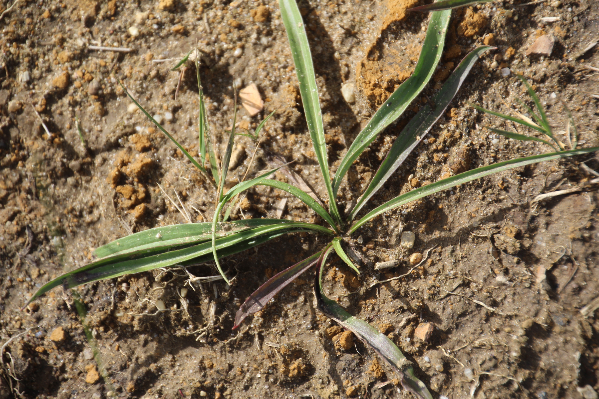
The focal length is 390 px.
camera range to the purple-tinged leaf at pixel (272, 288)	0.15 m.
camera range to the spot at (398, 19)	0.16 m.
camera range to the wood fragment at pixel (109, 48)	0.18 m.
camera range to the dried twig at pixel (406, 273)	0.16 m.
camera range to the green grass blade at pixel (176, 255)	0.16 m.
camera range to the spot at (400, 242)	0.16 m.
